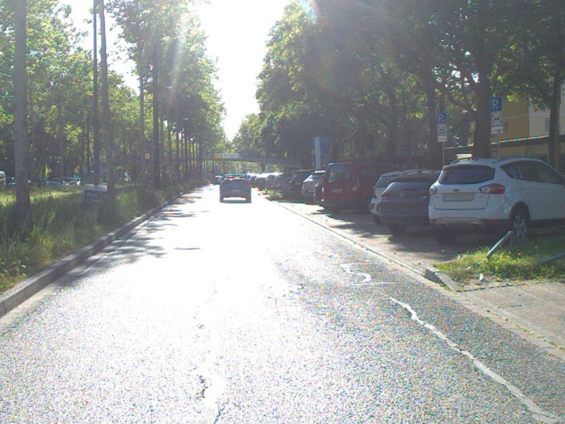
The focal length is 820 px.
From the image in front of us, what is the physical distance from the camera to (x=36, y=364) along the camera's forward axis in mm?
6523

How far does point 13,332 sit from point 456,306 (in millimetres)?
5169

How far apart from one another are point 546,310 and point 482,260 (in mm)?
3228

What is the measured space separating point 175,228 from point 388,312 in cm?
1427

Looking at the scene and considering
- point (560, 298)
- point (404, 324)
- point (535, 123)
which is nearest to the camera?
point (404, 324)

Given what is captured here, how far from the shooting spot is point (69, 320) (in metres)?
8.52

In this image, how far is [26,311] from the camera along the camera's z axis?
9018 mm

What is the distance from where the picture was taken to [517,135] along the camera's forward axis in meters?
79.7

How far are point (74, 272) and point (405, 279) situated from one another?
5041 mm

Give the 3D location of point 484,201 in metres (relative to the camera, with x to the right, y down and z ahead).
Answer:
(3.88, -0.20, 16.02)

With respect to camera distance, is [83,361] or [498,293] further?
[498,293]

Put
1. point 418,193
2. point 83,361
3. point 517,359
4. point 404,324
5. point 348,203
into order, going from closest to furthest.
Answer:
point 83,361, point 517,359, point 404,324, point 418,193, point 348,203

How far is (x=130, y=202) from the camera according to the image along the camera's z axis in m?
26.5

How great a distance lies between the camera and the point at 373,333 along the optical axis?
26.9 ft

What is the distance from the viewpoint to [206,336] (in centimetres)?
795

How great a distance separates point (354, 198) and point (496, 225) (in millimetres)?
13592

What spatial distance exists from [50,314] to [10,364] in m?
2.33

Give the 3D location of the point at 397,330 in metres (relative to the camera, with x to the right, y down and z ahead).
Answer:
(1.15, 1.13, 8.34)

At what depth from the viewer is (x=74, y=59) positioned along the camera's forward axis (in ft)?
246

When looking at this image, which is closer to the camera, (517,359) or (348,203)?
(517,359)

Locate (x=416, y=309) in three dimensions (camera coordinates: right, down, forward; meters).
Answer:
(1.54, 1.07, 9.64)

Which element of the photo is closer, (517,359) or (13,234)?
(517,359)

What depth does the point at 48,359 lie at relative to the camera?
6651mm
